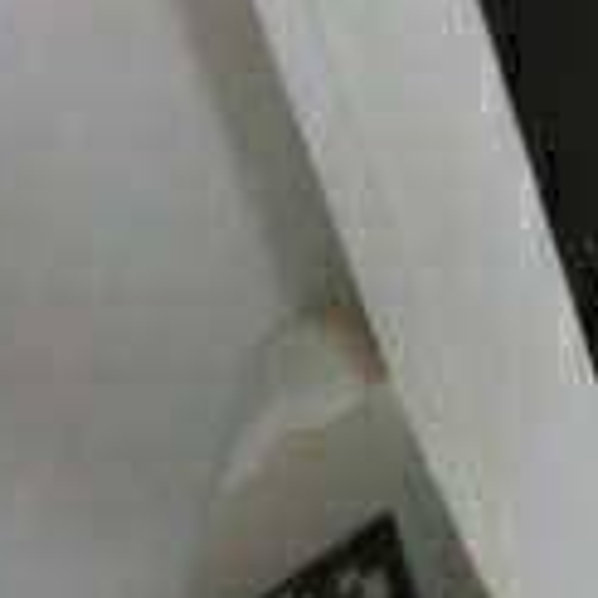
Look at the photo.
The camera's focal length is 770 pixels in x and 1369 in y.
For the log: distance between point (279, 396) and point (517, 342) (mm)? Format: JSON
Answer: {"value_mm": 38}
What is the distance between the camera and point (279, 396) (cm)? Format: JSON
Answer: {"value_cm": 12}
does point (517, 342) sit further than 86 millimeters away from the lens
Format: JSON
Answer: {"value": true}
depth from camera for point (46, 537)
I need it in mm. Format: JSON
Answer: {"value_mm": 155}
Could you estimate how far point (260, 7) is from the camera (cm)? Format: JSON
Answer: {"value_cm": 11}
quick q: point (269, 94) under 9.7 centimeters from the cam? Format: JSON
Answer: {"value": false}
